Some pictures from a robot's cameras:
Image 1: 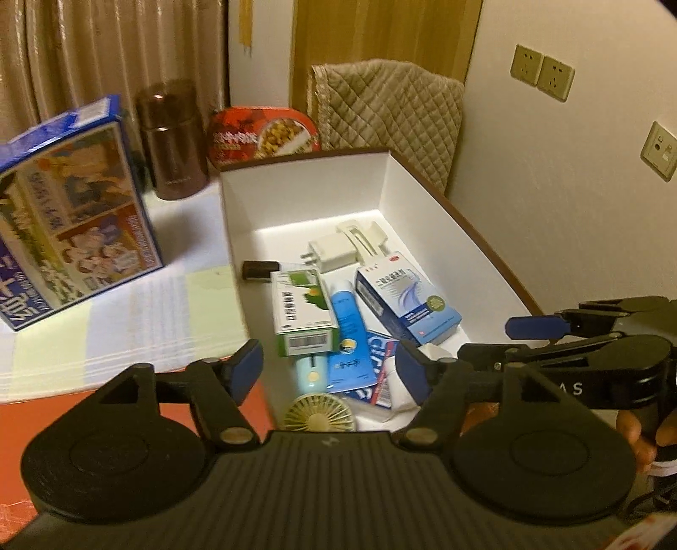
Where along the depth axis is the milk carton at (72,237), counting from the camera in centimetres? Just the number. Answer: 27.5
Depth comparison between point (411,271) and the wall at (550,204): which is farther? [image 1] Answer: wall at (550,204)
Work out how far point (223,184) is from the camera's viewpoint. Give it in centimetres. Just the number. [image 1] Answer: 37.5
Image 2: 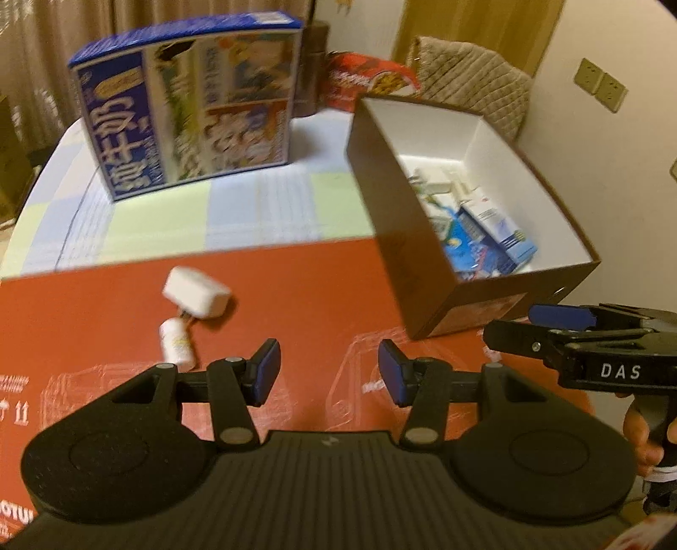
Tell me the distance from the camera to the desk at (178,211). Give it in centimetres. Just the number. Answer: 38.5
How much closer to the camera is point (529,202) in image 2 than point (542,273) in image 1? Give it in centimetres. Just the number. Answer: 29.0
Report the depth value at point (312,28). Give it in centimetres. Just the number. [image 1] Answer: 48.2
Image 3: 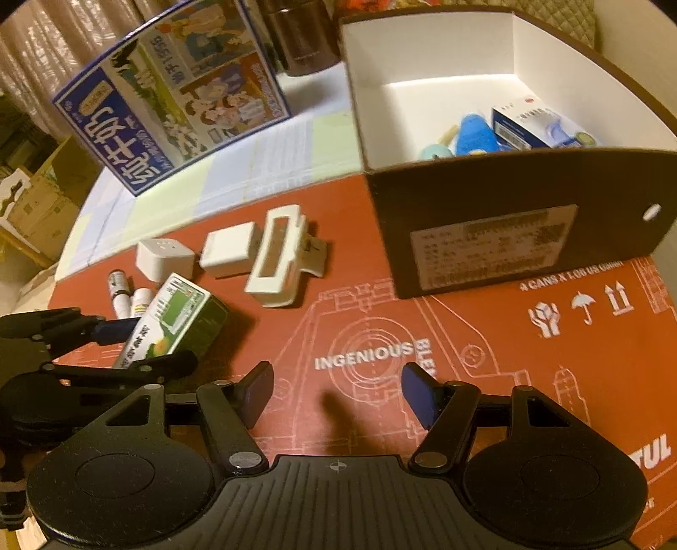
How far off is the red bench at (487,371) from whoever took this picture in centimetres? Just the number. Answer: 18.2
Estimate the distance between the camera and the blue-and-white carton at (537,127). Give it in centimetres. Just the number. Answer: 21.8
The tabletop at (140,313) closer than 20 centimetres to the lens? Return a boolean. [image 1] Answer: False
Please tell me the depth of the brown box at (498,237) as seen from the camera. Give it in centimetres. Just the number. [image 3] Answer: 16.1
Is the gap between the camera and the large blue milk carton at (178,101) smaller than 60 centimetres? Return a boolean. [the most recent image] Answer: True
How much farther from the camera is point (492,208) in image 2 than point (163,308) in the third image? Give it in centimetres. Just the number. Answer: 20.6
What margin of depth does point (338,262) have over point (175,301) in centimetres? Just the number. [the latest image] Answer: 4.3
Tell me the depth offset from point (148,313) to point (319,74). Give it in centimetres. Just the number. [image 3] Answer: 23.6
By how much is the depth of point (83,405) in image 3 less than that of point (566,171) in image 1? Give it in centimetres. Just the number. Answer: 44.2
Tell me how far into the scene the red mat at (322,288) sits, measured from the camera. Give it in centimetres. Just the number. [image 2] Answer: 35.2
